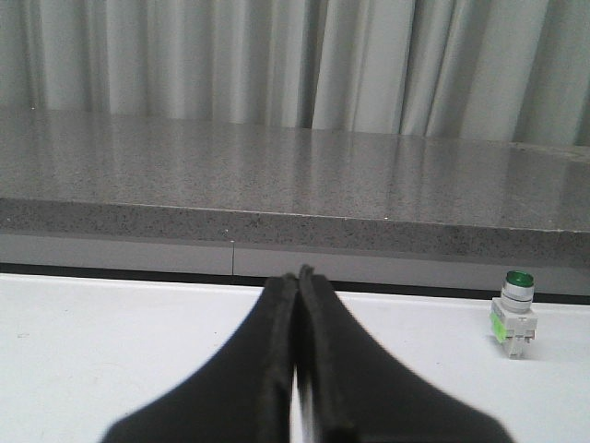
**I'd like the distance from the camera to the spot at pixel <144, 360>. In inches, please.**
16

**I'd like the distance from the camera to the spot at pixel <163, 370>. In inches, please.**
16

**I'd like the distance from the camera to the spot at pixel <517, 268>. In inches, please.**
21

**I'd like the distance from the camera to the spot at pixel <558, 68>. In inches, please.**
44

